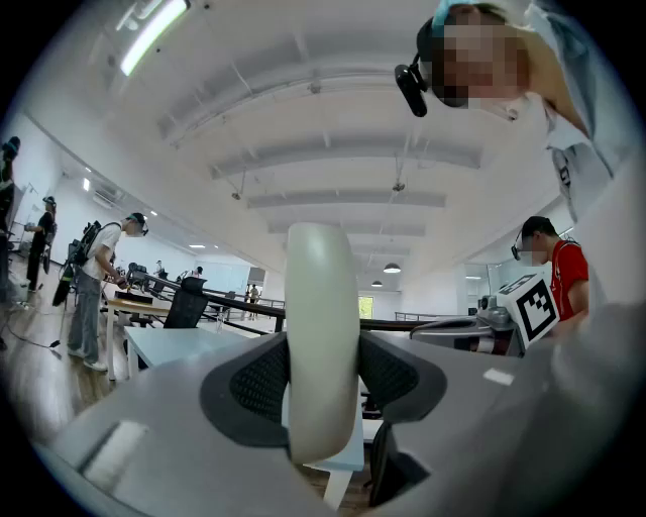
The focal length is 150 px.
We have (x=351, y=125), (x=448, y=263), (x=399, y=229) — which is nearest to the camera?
(x=351, y=125)

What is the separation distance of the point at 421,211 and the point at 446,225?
2.707ft

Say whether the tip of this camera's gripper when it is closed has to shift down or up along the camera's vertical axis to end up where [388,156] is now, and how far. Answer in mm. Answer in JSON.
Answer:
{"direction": "up", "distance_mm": 1823}

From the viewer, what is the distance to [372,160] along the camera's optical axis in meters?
2.38

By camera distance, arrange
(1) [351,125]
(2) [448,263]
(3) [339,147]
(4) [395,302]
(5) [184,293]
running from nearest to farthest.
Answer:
(5) [184,293] → (1) [351,125] → (3) [339,147] → (2) [448,263] → (4) [395,302]

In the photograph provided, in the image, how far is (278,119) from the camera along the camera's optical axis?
1949 mm

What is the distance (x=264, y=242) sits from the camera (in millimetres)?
5781

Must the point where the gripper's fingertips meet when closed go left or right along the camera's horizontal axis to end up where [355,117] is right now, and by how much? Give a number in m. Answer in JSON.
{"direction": "right", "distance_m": 0.536}

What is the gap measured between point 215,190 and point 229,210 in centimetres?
72.4

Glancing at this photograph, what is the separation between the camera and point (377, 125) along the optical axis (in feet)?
6.29

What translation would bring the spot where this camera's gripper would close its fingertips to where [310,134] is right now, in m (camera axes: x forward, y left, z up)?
(2.126, 0.194, 2.200)

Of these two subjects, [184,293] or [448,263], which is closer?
[184,293]

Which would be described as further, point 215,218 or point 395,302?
point 395,302

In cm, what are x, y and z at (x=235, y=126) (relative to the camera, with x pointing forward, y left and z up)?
(199.1, 151.6, 232.7)

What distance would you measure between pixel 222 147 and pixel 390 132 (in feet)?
10.50

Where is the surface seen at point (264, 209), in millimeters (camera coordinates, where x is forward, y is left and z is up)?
(4754, 1857, 1588)

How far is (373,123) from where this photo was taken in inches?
74.57

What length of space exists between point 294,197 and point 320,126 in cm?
224.4

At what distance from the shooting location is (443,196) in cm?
302.9

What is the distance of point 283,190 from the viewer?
12.605 feet

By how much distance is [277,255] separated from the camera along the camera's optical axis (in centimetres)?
667.5

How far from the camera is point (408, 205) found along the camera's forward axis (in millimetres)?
3650

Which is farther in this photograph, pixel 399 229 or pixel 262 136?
pixel 399 229

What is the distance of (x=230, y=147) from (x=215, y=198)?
1.52m

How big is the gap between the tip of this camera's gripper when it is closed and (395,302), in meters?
8.02

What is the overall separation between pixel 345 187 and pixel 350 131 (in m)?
1.47

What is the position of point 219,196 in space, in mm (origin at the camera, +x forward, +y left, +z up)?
(3527, 2755, 1659)
